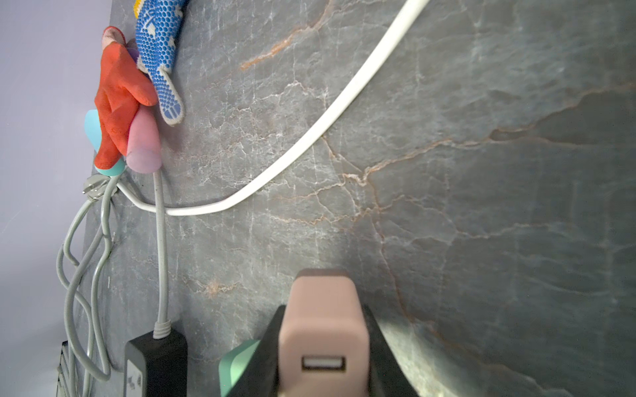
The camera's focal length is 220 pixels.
### how far is the pink plug in front of gripper along the direction its pointing
Roughly 14.0 centimeters ahead of the tips.

### Lining up with the pink plug — what's the left/right and up/down move for the gripper?
Roughly 15.8 centimeters to the left and 3.2 centimeters up.

